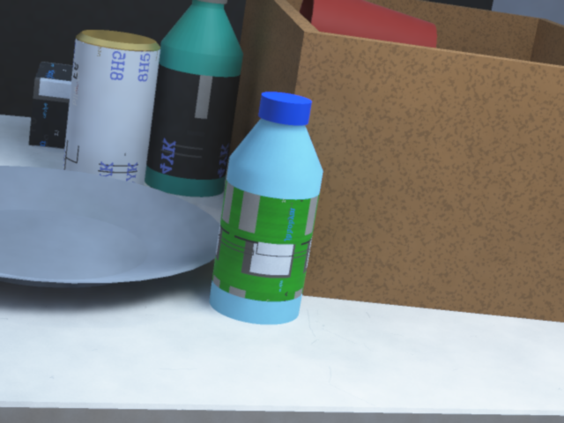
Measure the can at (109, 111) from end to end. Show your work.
Actual size ≈ 11.5 cm
Opposite edges: (102, 175), (119, 32)
Size in pixels = √((119 - 102)² + (175 - 32)²) = 144 px
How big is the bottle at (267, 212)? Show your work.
Actual size ≈ 13.9 cm
Opposite edges: (249, 323), (288, 93)
Size in pixels = √((288 - 249)² + (323 - 93)²) = 233 px
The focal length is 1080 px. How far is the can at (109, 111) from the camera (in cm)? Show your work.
Depth = focal length · actual size / size in pixels = 1080 · 11.5 / 144 = 86.2 cm
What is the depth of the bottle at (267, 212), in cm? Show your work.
Depth = focal length · actual size / size in pixels = 1080 · 13.9 / 233 = 64.4 cm
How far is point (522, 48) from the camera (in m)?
1.075
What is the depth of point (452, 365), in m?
0.633
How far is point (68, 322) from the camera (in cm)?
60.7
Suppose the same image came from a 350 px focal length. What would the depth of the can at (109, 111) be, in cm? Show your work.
Depth = focal length · actual size / size in pixels = 350 · 11.5 / 144 = 28.0 cm
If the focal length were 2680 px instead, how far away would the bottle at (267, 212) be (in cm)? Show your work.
Depth = focal length · actual size / size in pixels = 2680 · 13.9 / 233 = 159.9 cm
